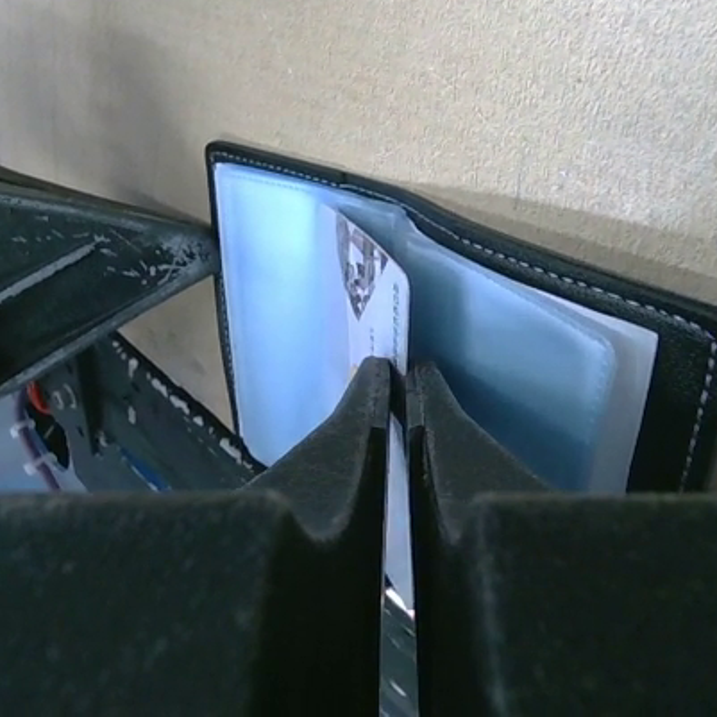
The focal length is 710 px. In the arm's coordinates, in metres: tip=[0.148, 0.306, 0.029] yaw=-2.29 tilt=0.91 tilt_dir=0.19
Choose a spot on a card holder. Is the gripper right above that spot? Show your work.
Card holder: pixel (598, 372)
Where the gripper would land: (435, 354)
Error right in the image ≈ 0.040 m
Error up in the image ≈ 0.011 m (as if seen from straight overhead; perspective puts the point's pixel below the landing spot)
Image right, in the arm's axes = (cos(yaw), sin(yaw)) = (cos(-2.29), sin(-2.29)) = (-0.659, -0.752)
Image up, in the arm's axes = (-sin(yaw), cos(yaw)) = (0.752, -0.659)
Move = error right × image right + error up × image up = 0.040 × (-0.659, -0.752) + 0.011 × (0.752, -0.659) = (-0.018, -0.037) m
Target = tip + move = (0.148, 0.306) + (-0.018, -0.037) = (0.130, 0.269) m
Distance to move = √((-0.018)² + (-0.037)²) = 0.041 m
Lined up (within 0.02 m)? 0.041 ≥ 0.02, so no
